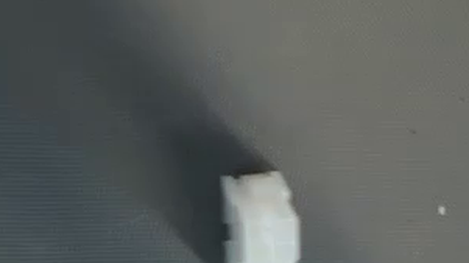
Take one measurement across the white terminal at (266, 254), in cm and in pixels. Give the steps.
Physical span ≈ 1.6 cm
Opposite edges: (224, 256), (298, 253)
Apparent span = √((298 − 224)² + (256 − 253)²) = 74 px
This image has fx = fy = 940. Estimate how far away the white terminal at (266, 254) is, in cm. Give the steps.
Depth = focal length × physical span / apparent span = 940 × 1.6 / 74 = 20.3 cm
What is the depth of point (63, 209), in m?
0.190
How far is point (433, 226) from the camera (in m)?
0.200
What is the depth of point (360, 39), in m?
0.187
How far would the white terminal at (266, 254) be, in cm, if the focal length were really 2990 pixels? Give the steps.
Depth = focal length × physical span / apparent span = 2990 × 1.6 / 74 = 64.6 cm
